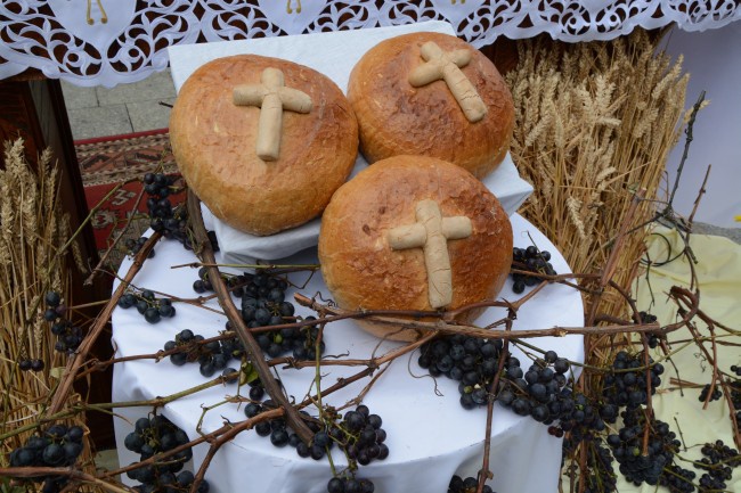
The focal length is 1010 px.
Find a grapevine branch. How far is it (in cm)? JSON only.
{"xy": [239, 322], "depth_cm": 135.3}
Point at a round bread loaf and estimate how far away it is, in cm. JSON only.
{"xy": [397, 231], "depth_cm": 133.3}
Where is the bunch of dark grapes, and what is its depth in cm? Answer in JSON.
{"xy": [328, 435], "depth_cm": 128.4}
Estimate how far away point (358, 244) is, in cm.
134.7
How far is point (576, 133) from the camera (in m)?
2.029
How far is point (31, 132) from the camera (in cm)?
188.2
